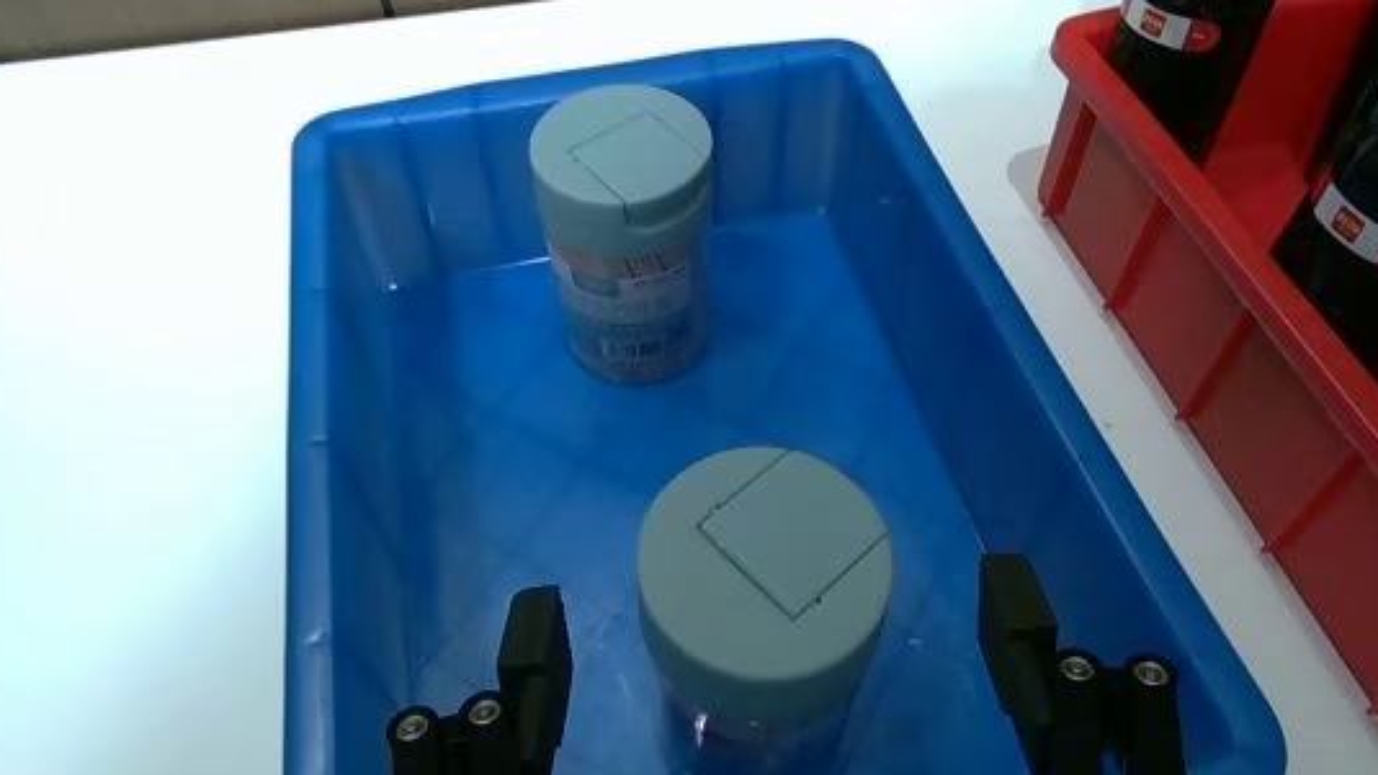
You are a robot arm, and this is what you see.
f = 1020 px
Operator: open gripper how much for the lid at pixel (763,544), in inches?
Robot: 1.8
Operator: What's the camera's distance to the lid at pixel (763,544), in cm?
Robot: 19.0
